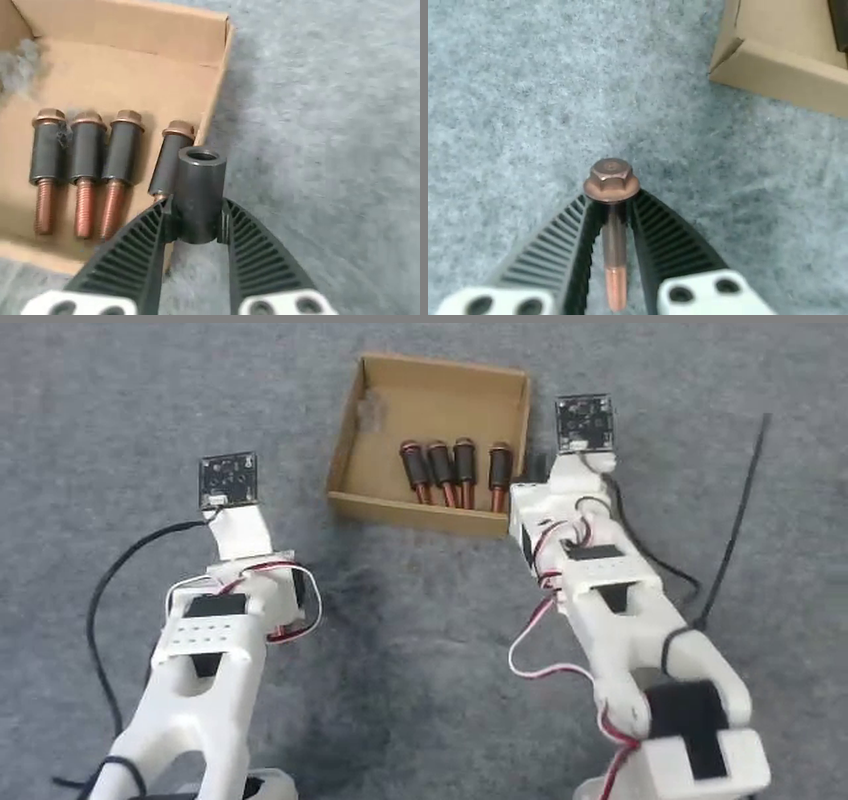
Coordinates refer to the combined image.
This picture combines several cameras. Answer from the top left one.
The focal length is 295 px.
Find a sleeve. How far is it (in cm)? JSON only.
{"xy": [200, 177], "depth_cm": 10.8}
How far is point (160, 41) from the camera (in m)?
0.239
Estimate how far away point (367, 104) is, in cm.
21.6
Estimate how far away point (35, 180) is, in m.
0.189
